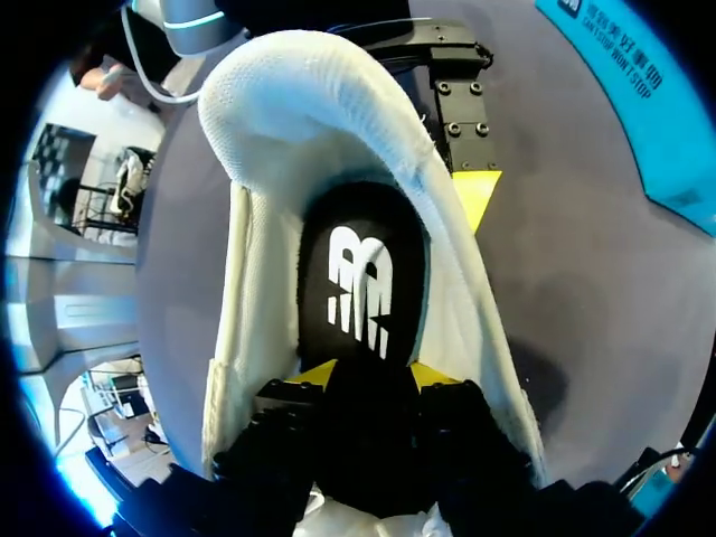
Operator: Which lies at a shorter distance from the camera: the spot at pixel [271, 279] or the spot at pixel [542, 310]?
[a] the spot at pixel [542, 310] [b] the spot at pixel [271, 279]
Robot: [b]
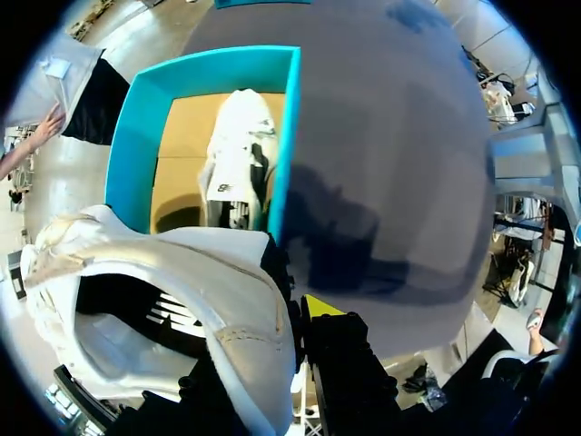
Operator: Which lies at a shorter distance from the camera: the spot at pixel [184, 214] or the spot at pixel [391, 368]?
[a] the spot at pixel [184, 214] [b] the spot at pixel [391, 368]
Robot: [a]
